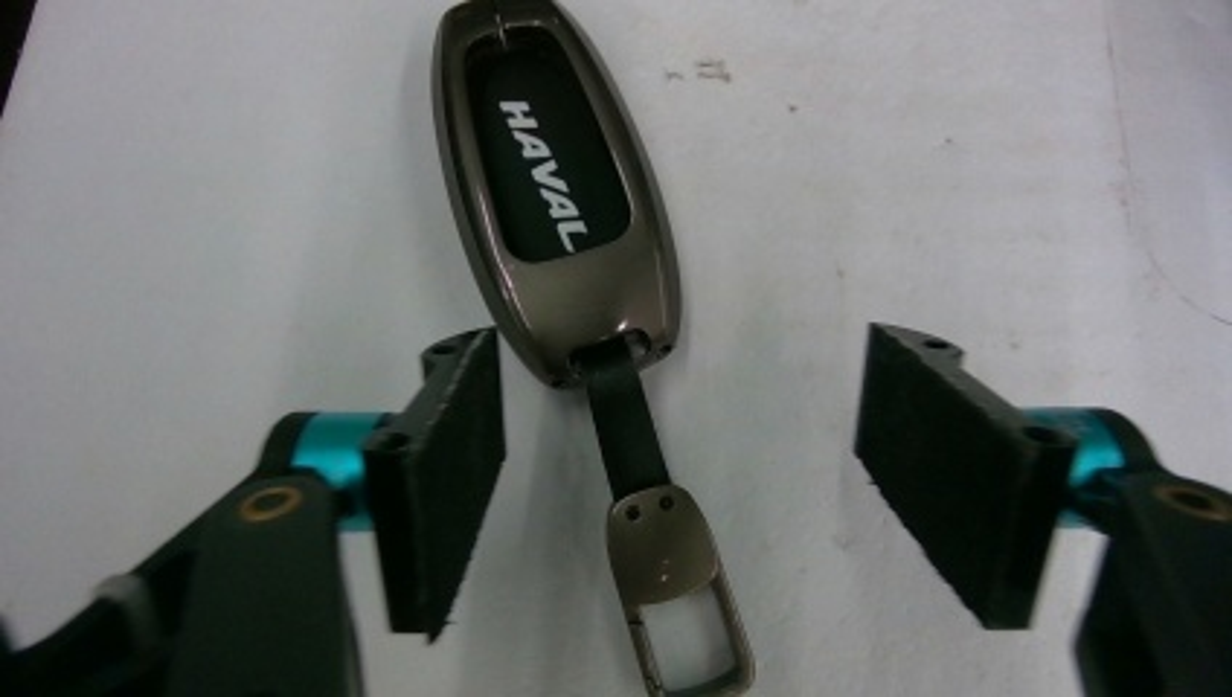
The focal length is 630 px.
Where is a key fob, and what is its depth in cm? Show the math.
Pixel: (553, 193)
Opposite edges: (458, 217), (642, 155)
Apparent span = √((642 − 458)² + (217 − 155)²) = 194 px
Actual span ≈ 4.0 cm
Distance from the camera = focal length × actual span ÷ apparent span = 630 × 4.0 ÷ 194 = 13.0 cm
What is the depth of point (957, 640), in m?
0.127
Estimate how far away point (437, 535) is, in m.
0.071
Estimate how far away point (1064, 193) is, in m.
0.148
